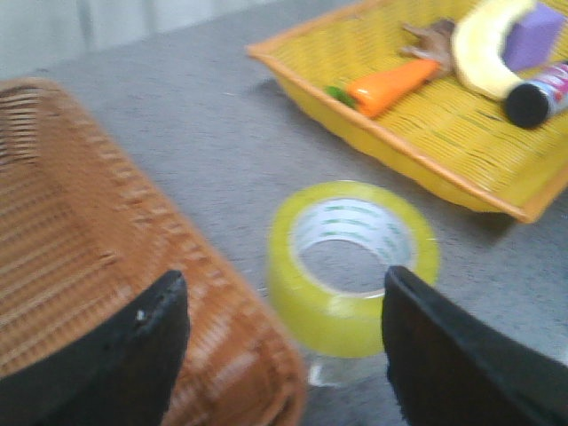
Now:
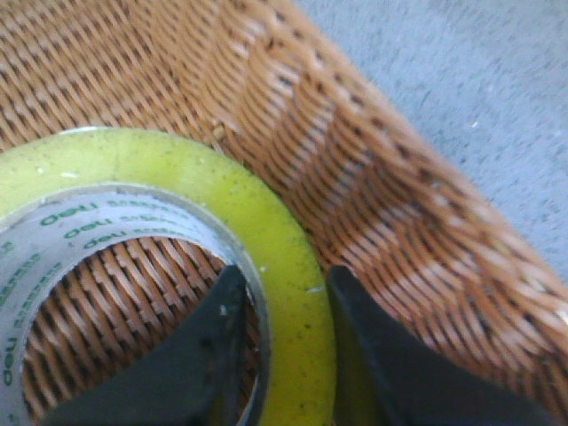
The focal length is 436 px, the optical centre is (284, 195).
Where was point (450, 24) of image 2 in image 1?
[265, 191]
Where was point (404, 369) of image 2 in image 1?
on the gripper
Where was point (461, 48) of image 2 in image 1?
[270, 204]
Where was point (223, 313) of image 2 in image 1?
on the gripper
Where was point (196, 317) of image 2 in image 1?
on the gripper
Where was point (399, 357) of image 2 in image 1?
on the gripper
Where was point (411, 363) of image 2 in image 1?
on the gripper
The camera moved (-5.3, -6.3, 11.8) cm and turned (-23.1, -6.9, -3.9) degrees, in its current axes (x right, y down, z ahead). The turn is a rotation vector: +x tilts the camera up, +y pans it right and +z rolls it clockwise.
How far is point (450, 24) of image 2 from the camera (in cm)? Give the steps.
Same point in image 1: (265, 191)
Lens distortion: small
Without the rotation = (265, 191) rotated by (23.1, 6.9, 3.9) degrees = (326, 4)
Shift in x = 326 - 450 = -124 px
Pixels from centre = 326 - 284 = 42 px
Depth = (focal length × move right - pixels from centre × move ahead) / shift = (436 × (-5.3) - 42 × 11.8) / (-124) = (-2310.8 - 495.6) / (-124) = -2806.4 / (-124) = 22.6 cm
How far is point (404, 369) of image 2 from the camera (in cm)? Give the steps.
Same point in image 1: it moves with the camera, so can't triangulate
Depth by eye ≈ 6.8 cm
